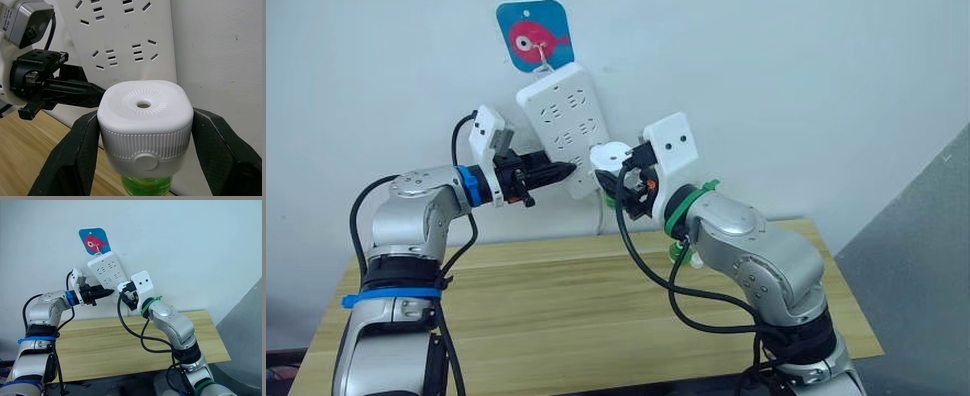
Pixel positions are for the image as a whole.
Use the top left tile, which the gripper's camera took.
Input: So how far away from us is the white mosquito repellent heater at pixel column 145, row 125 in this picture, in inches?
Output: 3.1 in.
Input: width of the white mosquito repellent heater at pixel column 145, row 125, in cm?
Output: 4.8 cm.
